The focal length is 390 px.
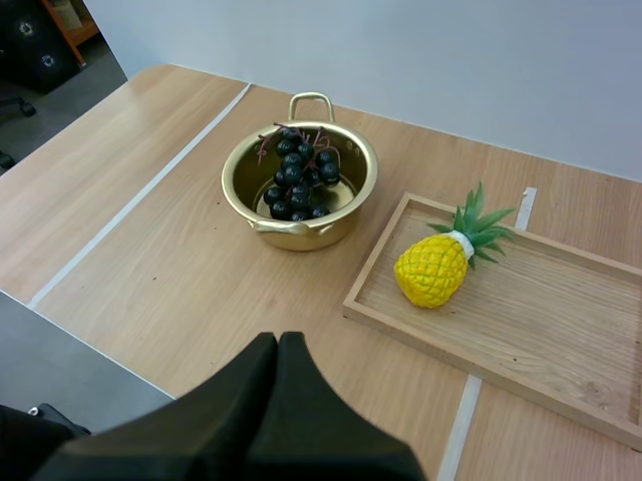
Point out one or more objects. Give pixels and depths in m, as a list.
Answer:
- pineapple [436,265]: 0.337 m
- pot [299,232]: 0.354 m
- tray [542,332]: 0.354 m
- grapes [299,168]: 0.422 m

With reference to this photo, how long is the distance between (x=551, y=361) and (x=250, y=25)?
56.1cm

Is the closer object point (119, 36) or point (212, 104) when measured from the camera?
point (212, 104)

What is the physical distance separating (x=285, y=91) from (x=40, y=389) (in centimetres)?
116.4

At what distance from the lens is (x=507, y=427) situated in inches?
12.52

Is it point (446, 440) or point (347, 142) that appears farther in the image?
point (347, 142)

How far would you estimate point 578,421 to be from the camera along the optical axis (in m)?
0.314

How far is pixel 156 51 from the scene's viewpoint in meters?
0.692

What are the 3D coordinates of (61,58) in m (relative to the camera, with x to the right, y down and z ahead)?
(-1.391, -0.990, 2.045)

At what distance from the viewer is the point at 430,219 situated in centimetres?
43.9

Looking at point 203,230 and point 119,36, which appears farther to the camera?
point 119,36

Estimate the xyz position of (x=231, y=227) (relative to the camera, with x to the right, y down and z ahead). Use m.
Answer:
(-0.110, -0.020, 0.466)

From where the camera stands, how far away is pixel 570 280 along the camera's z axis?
38.3 centimetres

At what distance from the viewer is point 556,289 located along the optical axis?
0.378 m

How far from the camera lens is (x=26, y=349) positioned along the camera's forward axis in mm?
1229

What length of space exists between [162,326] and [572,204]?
475 mm

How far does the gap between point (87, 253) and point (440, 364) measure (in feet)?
1.355

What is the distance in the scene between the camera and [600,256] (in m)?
0.379
